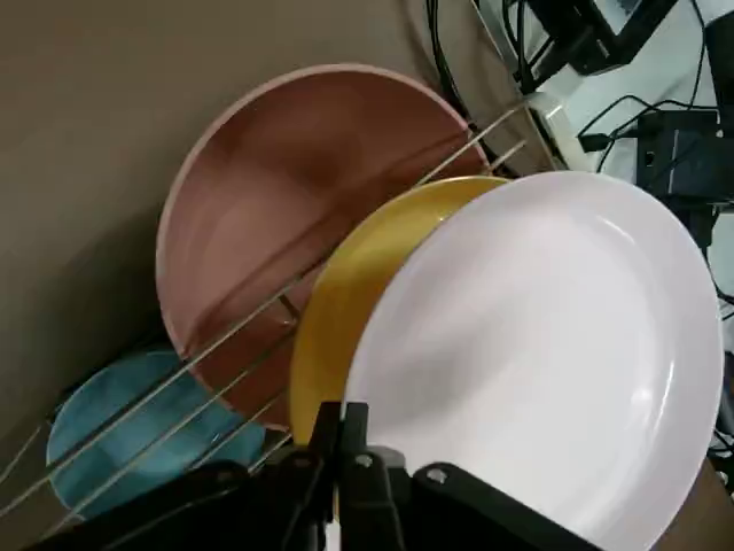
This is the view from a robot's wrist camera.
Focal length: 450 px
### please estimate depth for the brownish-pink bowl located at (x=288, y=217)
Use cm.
Looks like 32.3 cm.

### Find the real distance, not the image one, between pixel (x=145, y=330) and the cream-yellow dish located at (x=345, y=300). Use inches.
Straight line: 7.9 in.

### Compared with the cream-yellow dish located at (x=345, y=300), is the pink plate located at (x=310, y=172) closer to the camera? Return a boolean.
false

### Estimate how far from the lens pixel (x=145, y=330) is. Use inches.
It's roughly 12.7 in from the lens.

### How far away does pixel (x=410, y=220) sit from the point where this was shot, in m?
Pixel (x=410, y=220) sits about 0.210 m away.

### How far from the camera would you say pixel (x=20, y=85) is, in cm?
It's roughly 28.1 cm from the lens.

